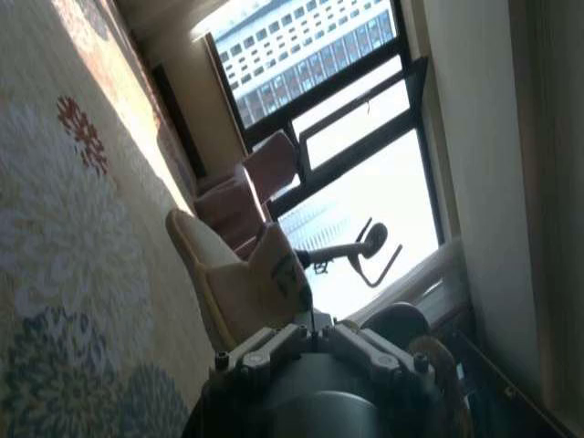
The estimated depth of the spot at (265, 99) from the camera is 2.80 meters.
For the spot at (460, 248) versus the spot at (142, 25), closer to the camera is the spot at (142, 25).
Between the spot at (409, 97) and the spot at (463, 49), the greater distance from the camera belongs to the spot at (409, 97).
